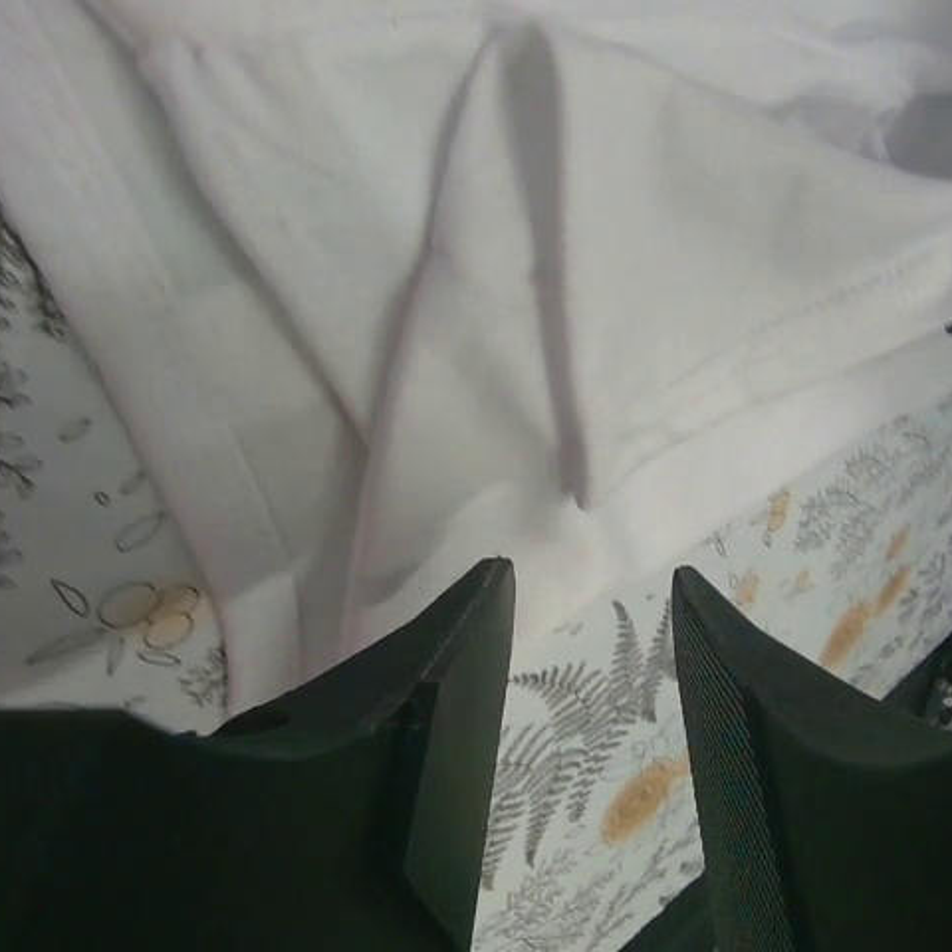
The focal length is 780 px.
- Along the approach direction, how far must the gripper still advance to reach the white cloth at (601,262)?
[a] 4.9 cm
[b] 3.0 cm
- a
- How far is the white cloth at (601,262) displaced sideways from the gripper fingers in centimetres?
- 0.3 cm right
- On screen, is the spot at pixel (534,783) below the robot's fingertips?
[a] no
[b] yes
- b
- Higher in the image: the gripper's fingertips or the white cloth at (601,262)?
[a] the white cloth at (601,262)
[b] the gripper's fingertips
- a
